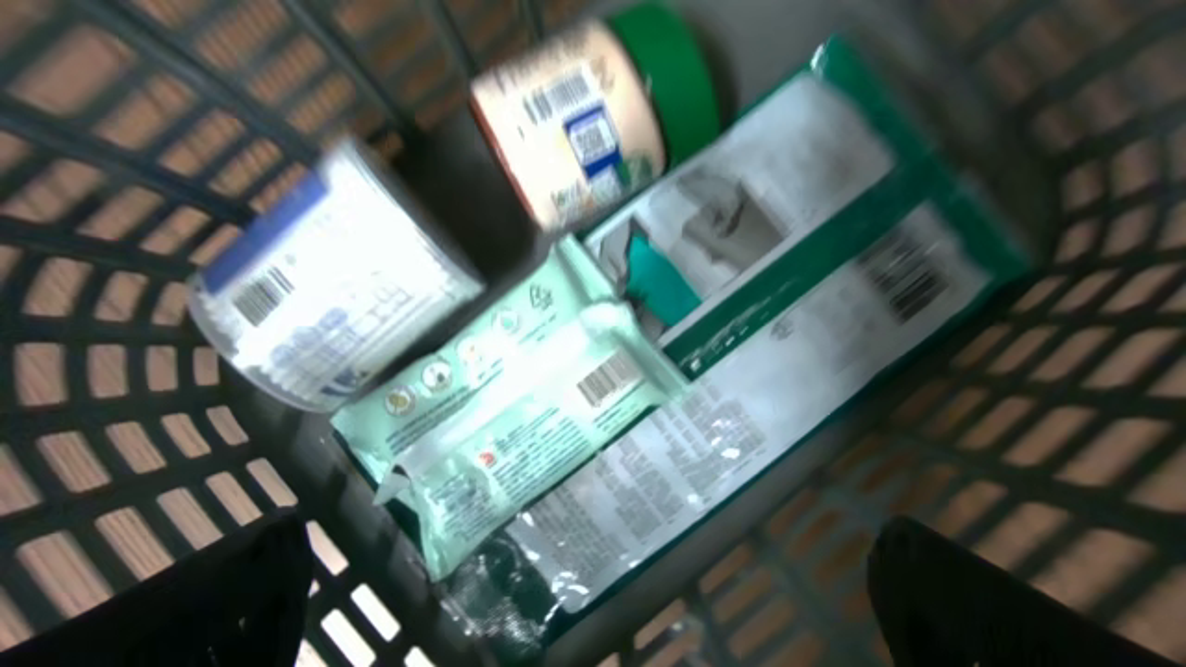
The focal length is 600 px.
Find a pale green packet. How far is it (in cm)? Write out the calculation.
Position in the image: (566, 399)
Edges: (419, 517), (646, 338)
Size in pixels = √((646 - 419)² + (517 - 338)²) = 289 px
Real size ≈ 12.3 cm
Depth = focal length · real size / size in pixels = 600 · 12.3 / 289 = 25.5 cm
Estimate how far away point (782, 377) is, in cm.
26.8
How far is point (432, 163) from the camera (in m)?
0.280
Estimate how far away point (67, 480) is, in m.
0.185
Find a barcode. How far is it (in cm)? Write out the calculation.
Position in the image: (903, 275)
Edges: (879, 242), (927, 305)
Size in pixels = √((927 - 879)² + (305 - 242)²) = 79 px
Real size ≈ 3.5 cm
Depth = focal length · real size / size in pixels = 600 · 3.5 / 79 = 26.6 cm
